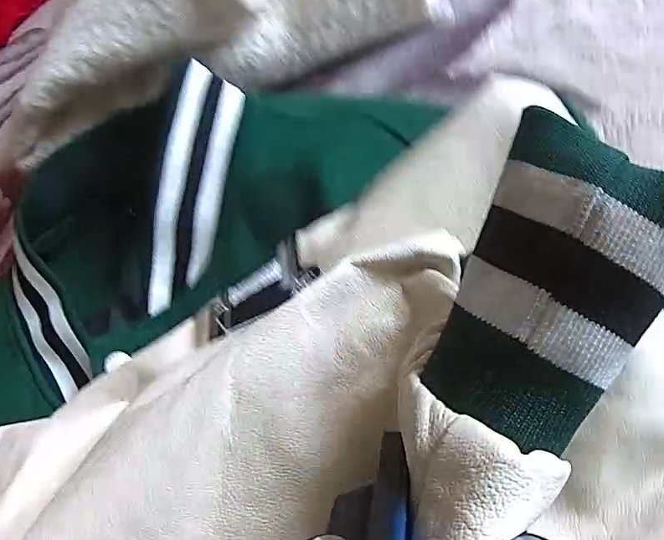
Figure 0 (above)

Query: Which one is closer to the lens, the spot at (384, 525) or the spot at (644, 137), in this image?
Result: the spot at (384, 525)
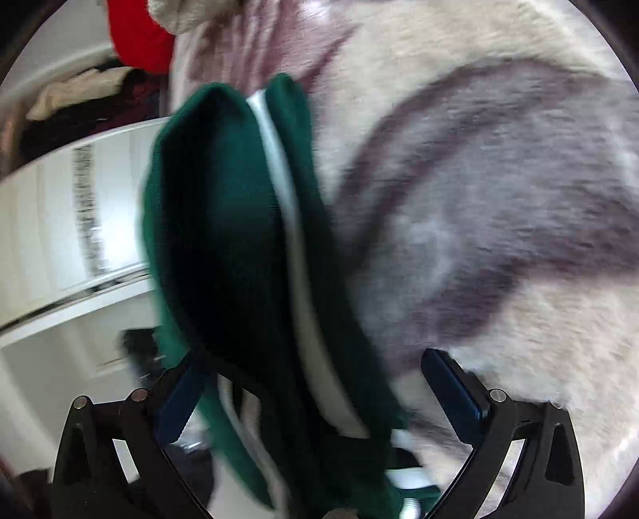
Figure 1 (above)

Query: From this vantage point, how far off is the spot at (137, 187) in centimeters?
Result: about 107.1 cm
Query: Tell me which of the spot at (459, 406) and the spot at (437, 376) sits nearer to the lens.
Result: the spot at (459, 406)
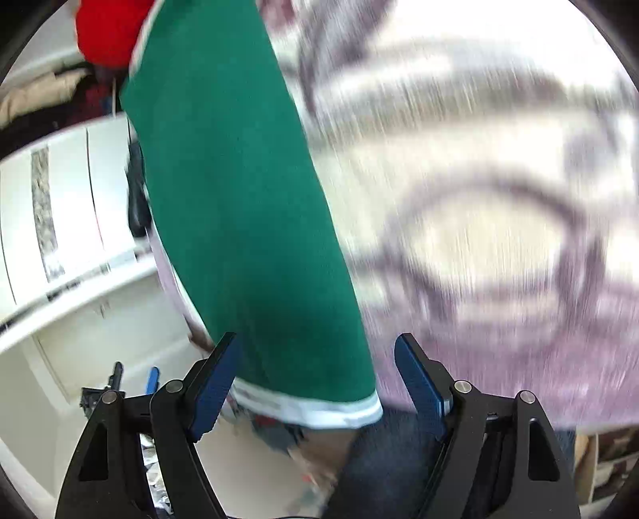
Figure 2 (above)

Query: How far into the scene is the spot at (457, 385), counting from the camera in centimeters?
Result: about 6.7 cm
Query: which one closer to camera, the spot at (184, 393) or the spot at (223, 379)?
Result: the spot at (184, 393)
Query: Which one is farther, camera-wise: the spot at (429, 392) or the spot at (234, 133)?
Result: the spot at (234, 133)
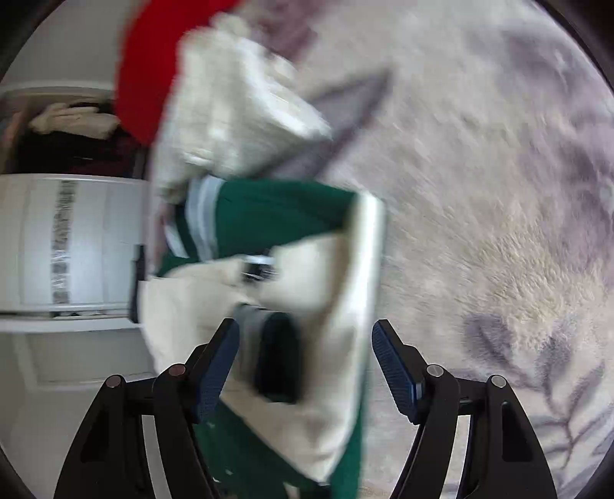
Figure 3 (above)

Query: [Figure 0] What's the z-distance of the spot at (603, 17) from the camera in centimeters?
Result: about 29.7 cm
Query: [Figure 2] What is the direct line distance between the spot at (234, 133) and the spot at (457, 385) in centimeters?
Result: about 17.0 cm
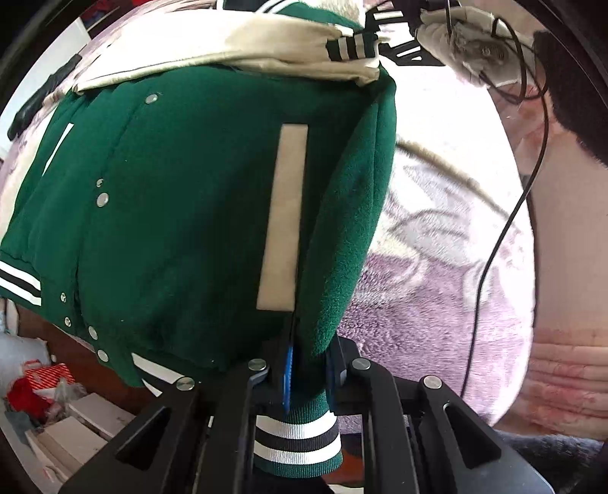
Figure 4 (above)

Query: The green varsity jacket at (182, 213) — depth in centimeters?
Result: about 14.3 cm
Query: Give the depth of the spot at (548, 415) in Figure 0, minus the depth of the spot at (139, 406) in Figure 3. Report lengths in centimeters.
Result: 3.6 cm
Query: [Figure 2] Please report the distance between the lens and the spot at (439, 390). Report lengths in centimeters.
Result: about 6.7 cm
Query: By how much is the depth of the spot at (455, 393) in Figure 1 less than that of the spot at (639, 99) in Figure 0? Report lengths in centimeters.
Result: 18.2 cm
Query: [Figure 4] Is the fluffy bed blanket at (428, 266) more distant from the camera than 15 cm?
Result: yep
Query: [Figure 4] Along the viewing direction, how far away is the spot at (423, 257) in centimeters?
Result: about 19.4 cm
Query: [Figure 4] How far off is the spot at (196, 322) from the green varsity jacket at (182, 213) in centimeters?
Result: about 7.4 cm
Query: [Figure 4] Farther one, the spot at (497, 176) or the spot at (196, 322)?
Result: the spot at (497, 176)
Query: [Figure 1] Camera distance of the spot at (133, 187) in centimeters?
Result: about 105.3 cm
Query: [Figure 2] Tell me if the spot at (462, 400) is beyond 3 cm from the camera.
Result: yep
